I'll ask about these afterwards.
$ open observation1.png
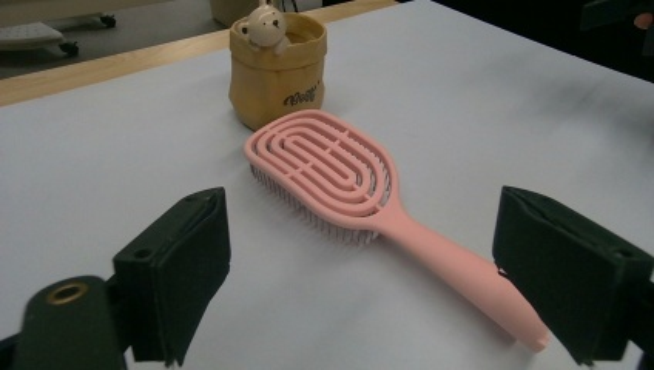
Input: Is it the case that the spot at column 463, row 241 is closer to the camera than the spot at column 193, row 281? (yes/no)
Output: no
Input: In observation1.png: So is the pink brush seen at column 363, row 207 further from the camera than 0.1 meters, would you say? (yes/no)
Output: yes
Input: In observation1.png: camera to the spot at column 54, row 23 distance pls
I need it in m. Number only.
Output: 1.665
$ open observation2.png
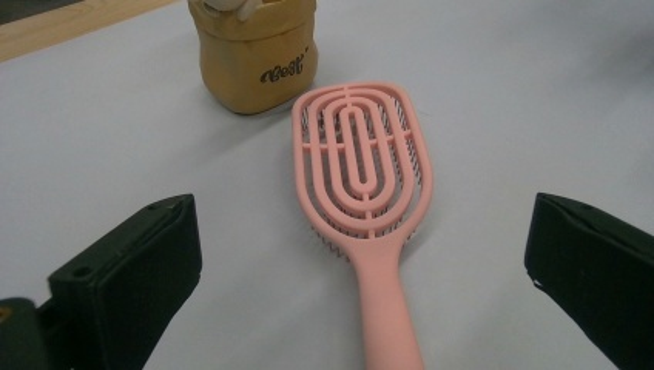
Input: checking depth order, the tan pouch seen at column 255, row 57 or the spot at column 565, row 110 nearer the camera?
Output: tan pouch seen at column 255, row 57
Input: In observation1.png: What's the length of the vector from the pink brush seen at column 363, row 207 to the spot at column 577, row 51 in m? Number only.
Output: 0.549
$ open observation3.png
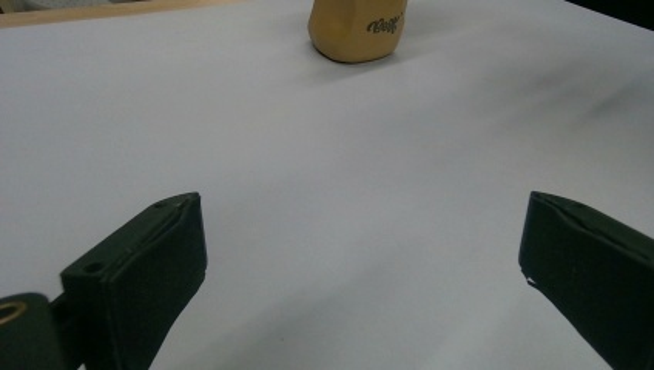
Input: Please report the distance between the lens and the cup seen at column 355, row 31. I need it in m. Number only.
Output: 0.270
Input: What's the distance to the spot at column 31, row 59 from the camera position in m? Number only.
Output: 0.247
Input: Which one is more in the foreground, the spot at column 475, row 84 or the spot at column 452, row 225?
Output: spot at column 452, row 225
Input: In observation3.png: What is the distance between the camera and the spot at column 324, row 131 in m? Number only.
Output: 0.222
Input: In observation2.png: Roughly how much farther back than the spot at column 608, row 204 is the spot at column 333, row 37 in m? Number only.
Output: 0.086
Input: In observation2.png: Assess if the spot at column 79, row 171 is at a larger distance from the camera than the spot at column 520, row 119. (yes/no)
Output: no
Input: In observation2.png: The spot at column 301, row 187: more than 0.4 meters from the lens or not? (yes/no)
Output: no
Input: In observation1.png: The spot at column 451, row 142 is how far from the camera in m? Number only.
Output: 0.313
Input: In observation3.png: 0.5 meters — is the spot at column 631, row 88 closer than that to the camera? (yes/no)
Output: yes
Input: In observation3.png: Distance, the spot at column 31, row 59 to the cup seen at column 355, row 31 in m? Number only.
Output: 0.245
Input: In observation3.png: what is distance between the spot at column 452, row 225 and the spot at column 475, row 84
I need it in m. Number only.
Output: 0.173
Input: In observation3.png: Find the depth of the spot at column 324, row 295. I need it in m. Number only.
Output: 0.142
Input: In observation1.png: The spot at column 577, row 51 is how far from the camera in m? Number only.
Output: 0.534
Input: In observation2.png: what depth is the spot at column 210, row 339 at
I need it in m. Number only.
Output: 0.163
